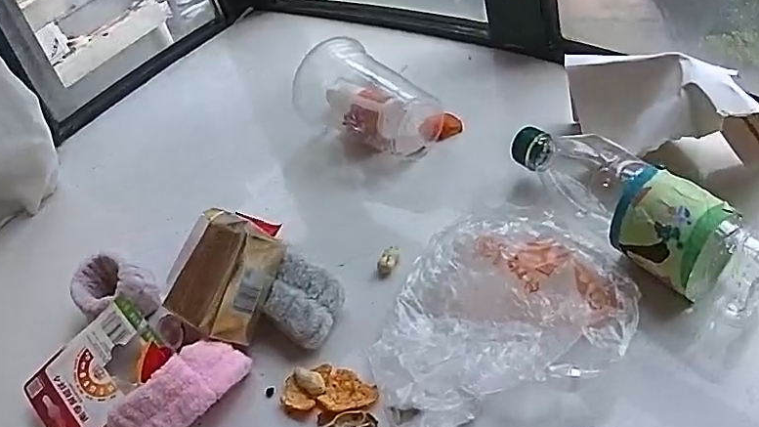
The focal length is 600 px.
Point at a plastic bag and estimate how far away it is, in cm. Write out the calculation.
Location: (511, 294)
Edge pixels: (368, 356), (618, 263)
Span in the image = √((618 − 368)² + (356 − 263)²) = 267 px
True span ≈ 17.5 cm
Distance from the camera = focal length × true span ÷ span in the image = 600 × 17.5 ÷ 267 = 39.3 cm
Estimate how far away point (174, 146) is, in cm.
67.0
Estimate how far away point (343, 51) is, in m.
0.532
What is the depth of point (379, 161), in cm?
54.1
